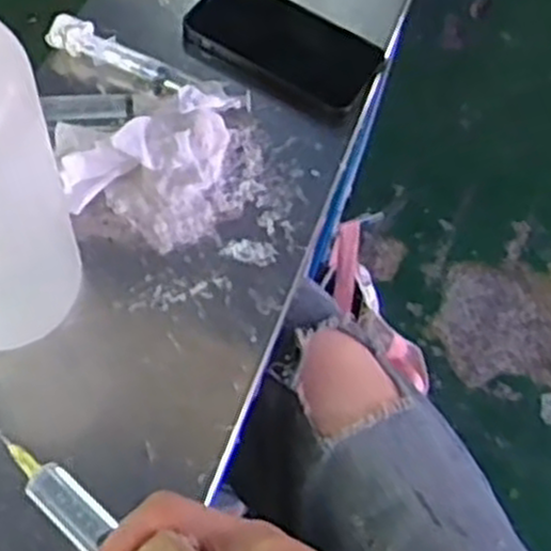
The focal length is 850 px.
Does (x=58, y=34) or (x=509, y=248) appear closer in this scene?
(x=58, y=34)

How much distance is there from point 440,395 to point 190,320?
2.654 feet

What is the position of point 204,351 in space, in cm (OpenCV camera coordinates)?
(-4.4, 4.5, 52.9)

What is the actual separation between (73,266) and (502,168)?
112.2cm

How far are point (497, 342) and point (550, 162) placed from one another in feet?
1.160

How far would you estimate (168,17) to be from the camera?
63.8cm

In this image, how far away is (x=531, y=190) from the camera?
58.00 inches

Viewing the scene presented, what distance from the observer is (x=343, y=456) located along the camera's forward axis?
58.7cm

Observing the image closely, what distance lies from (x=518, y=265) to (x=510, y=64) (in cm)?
42.5

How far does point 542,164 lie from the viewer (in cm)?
148.2

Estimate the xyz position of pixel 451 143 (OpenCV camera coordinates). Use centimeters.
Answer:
(31.3, -23.5, 149.2)

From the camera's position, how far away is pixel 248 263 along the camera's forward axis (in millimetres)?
556

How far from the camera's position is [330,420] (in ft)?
1.956

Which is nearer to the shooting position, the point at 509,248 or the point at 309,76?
the point at 309,76

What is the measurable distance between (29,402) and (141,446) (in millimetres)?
71

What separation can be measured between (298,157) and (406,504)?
241 millimetres

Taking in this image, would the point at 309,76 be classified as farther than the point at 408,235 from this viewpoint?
No

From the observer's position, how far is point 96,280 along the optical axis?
542 millimetres

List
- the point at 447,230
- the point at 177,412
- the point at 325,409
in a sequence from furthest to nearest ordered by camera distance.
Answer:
the point at 447,230 > the point at 325,409 > the point at 177,412

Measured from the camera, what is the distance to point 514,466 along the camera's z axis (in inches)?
49.75

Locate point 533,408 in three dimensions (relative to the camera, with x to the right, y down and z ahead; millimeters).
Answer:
(385, 194, 1312)

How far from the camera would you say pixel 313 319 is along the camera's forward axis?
621mm

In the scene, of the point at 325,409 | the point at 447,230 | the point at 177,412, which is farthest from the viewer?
the point at 447,230
